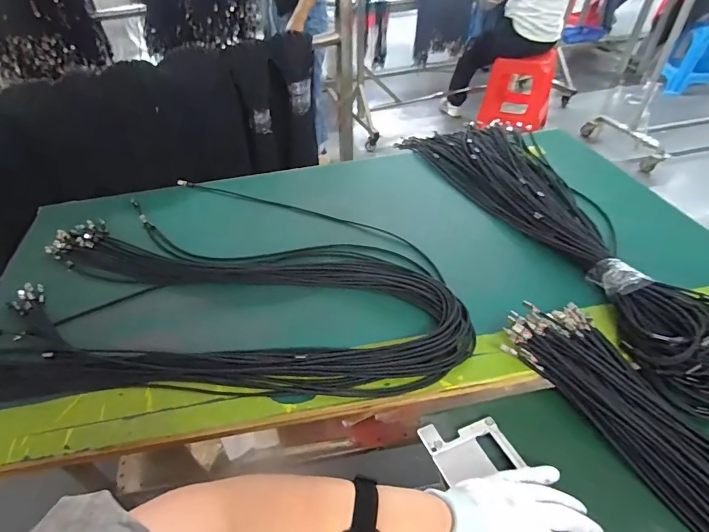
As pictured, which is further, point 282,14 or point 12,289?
point 282,14

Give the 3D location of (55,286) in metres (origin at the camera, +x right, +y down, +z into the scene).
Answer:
(-0.509, 0.035, 0.648)

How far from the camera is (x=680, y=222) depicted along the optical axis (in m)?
0.730

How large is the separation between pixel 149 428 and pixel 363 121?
2300 millimetres

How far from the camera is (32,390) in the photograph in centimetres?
51.2

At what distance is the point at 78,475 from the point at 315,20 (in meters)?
2.010

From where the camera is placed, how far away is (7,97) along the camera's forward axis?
886mm

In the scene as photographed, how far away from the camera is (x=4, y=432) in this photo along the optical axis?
1.545 ft

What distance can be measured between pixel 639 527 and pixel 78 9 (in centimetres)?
213.5

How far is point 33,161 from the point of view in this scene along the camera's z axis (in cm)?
101.3

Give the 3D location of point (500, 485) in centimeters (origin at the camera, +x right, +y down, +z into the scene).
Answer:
(14.2, 21.7, 42.4)

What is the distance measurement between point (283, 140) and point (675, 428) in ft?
3.524

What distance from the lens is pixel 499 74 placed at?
2470mm

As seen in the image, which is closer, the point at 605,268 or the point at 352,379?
the point at 352,379

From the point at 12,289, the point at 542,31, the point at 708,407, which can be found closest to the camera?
the point at 708,407

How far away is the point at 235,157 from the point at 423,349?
2.822ft

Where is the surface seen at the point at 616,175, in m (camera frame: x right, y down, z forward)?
(0.487, -0.169, 0.829)

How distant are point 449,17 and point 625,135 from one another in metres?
1.152

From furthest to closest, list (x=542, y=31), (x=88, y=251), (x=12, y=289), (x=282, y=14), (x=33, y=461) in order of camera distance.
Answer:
(x=542, y=31)
(x=282, y=14)
(x=88, y=251)
(x=12, y=289)
(x=33, y=461)

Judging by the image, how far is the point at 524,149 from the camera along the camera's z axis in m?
0.915

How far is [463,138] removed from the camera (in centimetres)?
95.7

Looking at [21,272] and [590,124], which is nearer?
[21,272]

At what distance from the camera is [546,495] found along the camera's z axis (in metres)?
0.426
